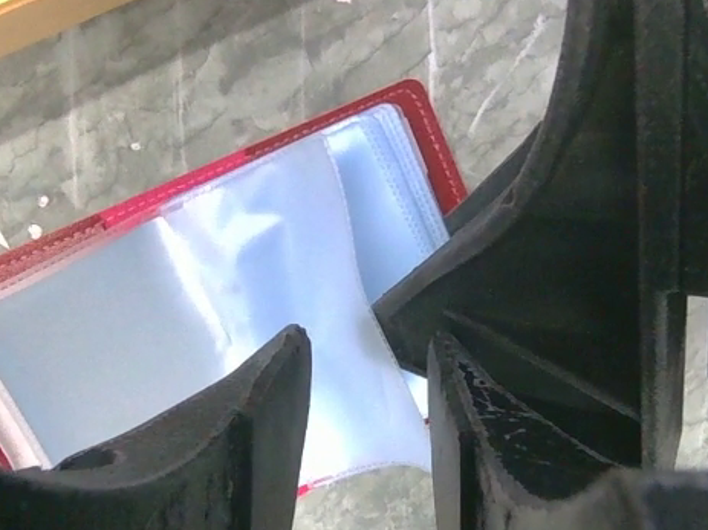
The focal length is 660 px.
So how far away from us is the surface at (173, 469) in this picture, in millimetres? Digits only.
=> 72
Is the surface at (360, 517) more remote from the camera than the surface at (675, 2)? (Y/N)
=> Y
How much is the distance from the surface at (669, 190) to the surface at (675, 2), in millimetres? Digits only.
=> 25
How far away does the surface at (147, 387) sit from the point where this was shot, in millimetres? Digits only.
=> 198
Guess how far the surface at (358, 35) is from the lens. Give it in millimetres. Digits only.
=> 200
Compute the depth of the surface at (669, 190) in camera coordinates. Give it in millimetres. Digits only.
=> 84
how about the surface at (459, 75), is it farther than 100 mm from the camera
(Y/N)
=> Y
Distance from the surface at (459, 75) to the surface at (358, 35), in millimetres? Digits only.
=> 35
